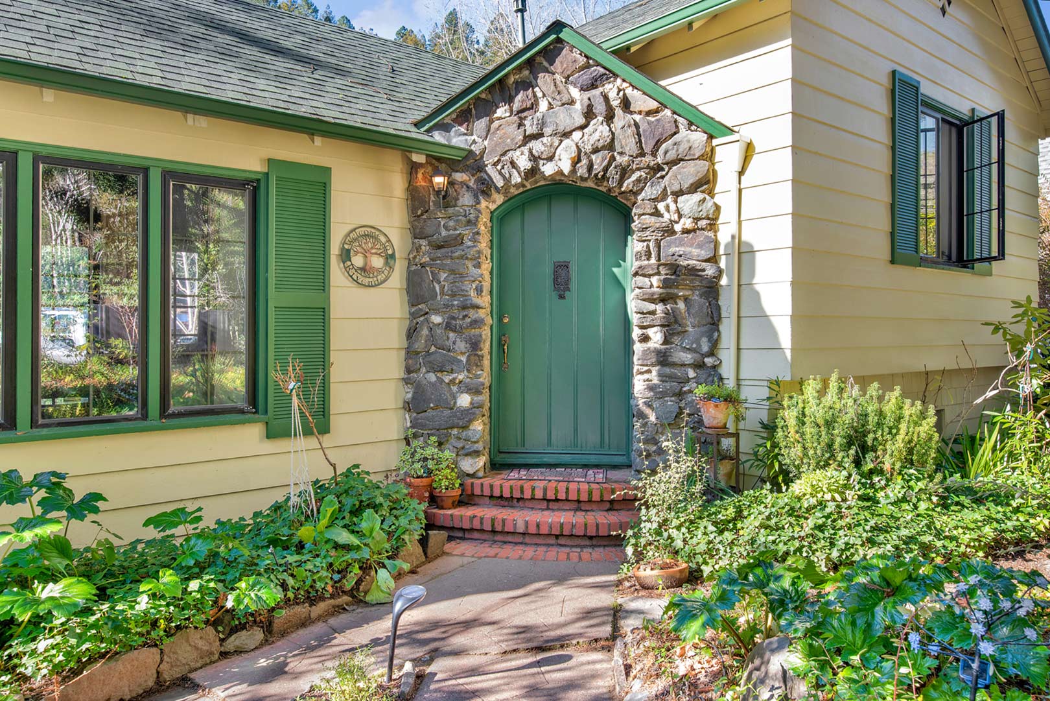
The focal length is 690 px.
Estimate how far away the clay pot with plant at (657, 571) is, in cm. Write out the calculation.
Edge pixels: (632, 573), (688, 573)
True span ≈ 29.6 cm
Span in pixels = 688 - 632 = 56 px
Depth = focal length * true span / span in pixels = 690 * 29.6 / 56 = 364.7 cm
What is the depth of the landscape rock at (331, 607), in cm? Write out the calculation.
Edge pixels: (309, 615), (352, 598)
True span ≈ 23.9 cm
Span in pixels = sqrt((352 - 309)^2 + (615 - 598)^2) = 46 px
Depth = focal length * true span / span in pixels = 690 * 23.9 / 46 = 358.5 cm
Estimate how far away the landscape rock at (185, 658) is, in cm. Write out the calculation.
Edge pixels: (158, 669), (220, 640)
True span ≈ 30.1 cm
Span in pixels = sqrt((220 - 158)^2 + (669 - 640)^2) = 68 px
Depth = focal length * true span / span in pixels = 690 * 30.1 / 68 = 305.4 cm
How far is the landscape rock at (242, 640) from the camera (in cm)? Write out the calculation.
Edge pixels: (220, 647), (264, 635)
True span ≈ 21.4 cm
Span in pixels = sqrt((264 - 220)^2 + (647 - 635)^2) = 46 px
Depth = focal length * true span / span in pixels = 690 * 21.4 / 46 = 321.0 cm
